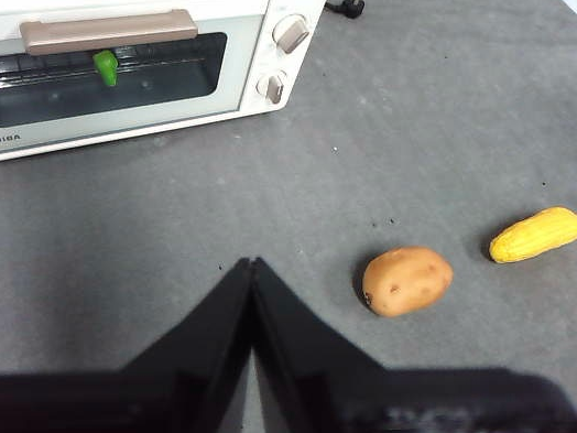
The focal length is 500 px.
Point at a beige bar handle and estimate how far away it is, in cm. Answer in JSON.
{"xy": [45, 38], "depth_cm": 37.4}
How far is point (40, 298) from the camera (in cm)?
45.4
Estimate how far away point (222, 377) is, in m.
0.085
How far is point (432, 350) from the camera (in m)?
0.504
